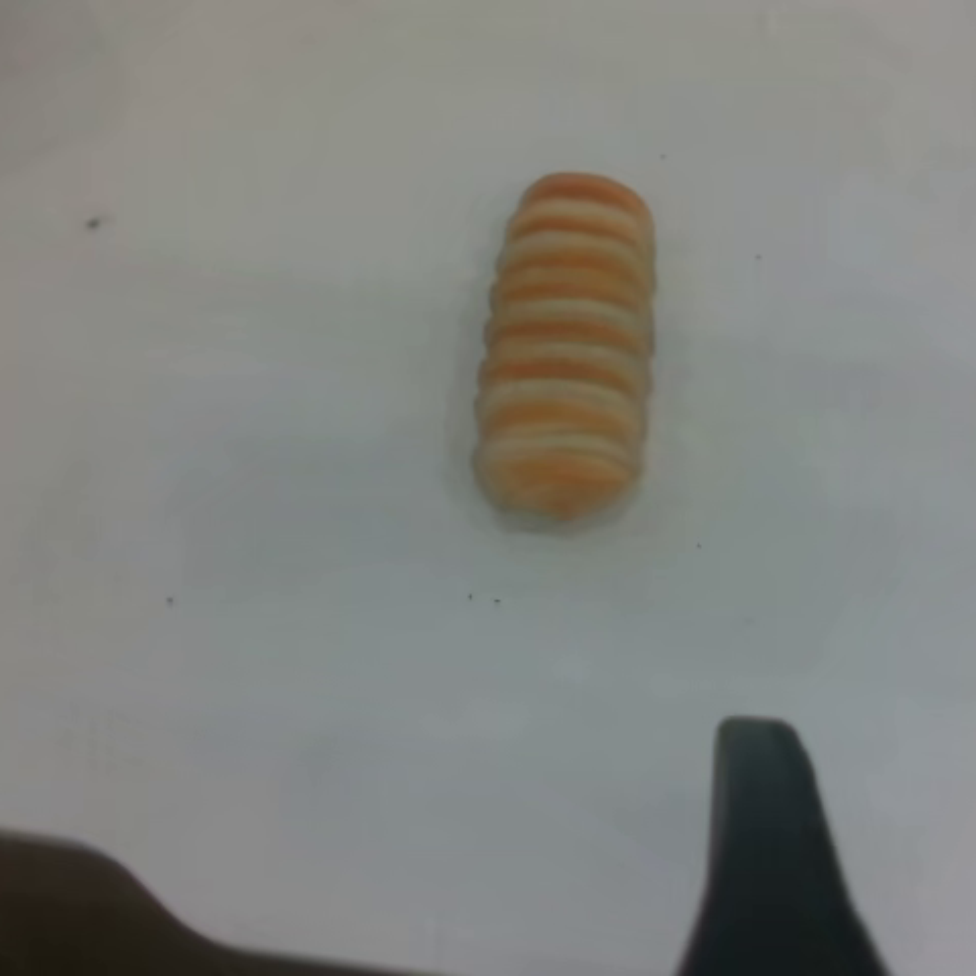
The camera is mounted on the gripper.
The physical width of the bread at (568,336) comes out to 0.062 m.
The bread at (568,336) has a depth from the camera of 0.455 m.
